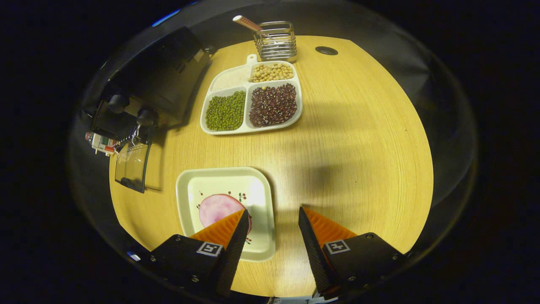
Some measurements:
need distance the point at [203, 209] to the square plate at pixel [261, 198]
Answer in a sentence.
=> Measured in 3D, the distance from the point at [203, 209] to the square plate at pixel [261, 198] is 8.9 centimetres.
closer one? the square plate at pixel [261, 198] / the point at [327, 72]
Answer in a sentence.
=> Looking at the square plate at pixel [261, 198] and the point at [327, 72], what sits nearer the lens is the square plate at pixel [261, 198].
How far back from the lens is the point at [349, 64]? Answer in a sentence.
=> From where the picture was taken, the point at [349, 64] is about 18.2 centimetres away.
